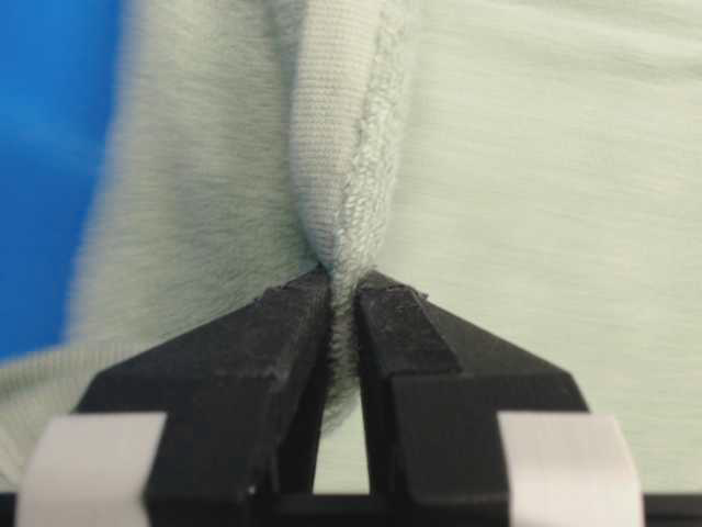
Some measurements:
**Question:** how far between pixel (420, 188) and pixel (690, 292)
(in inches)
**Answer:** 3.6 in.

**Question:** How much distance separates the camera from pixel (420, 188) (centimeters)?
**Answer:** 22.0 cm.

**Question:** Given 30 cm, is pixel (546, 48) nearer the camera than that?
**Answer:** Yes.

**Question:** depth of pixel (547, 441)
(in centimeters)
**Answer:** 7.5 cm.

